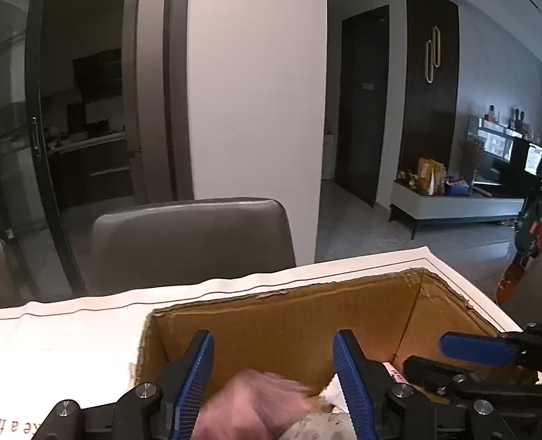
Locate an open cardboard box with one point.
(286, 319)
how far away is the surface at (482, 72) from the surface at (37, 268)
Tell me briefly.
The surface at (37, 268) and the surface at (482, 72) are 4.02 meters apart.
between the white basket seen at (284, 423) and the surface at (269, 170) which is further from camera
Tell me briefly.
I don't see a white basket.
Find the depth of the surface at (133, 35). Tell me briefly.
From the lens, the surface at (133, 35) is about 1.06 meters away.
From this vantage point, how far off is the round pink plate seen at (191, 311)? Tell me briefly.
I can't answer that: there isn't a round pink plate in the photo.
